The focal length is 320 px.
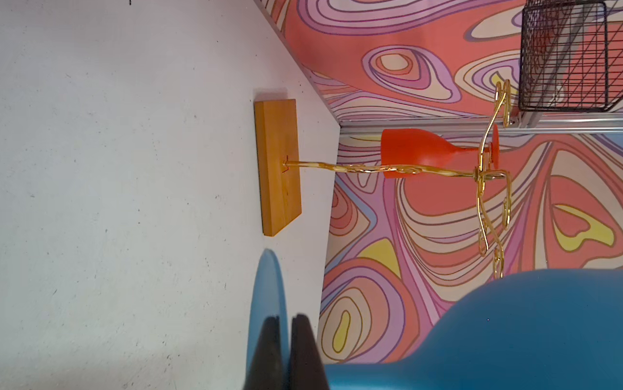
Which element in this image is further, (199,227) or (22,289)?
(199,227)

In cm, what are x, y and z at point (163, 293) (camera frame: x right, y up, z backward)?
(-16.9, -10.3, -36.5)

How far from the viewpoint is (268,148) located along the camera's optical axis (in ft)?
1.711

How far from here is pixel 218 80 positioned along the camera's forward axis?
16.60 inches

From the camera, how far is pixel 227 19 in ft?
1.401

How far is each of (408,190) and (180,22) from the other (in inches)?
27.57

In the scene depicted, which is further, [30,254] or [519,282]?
[30,254]

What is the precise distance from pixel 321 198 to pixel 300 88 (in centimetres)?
26.9

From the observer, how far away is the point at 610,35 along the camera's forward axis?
0.565 metres

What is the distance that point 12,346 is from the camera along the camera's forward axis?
0.231 m

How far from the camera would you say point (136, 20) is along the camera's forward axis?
0.295m

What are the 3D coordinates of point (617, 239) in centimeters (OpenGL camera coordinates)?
(60.6, -7.6, -73.3)

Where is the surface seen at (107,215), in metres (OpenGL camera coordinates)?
(-0.193, -0.018, -0.289)

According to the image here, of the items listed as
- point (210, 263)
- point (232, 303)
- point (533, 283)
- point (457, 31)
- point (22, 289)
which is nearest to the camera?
point (533, 283)

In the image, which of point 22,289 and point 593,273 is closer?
point 593,273

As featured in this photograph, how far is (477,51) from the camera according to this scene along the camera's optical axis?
629 mm

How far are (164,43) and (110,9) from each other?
67 millimetres

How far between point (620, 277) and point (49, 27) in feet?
1.162

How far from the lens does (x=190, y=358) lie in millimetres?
415

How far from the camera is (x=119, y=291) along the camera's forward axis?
0.310m

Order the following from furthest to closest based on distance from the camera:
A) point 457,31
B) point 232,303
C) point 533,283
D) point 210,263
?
point 457,31, point 232,303, point 210,263, point 533,283

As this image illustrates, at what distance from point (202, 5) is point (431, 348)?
16.55 inches

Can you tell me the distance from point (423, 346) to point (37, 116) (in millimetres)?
290
